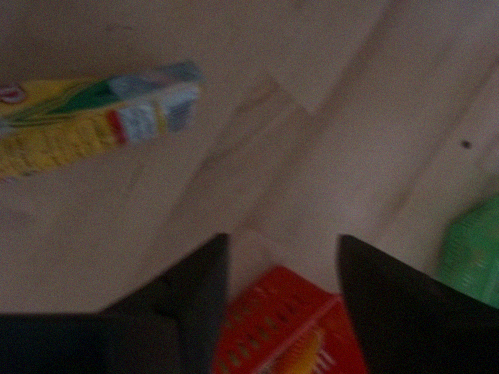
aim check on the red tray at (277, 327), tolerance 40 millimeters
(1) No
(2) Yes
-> 1
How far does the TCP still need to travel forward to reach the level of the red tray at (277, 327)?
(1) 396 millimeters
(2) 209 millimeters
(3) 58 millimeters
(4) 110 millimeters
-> 3
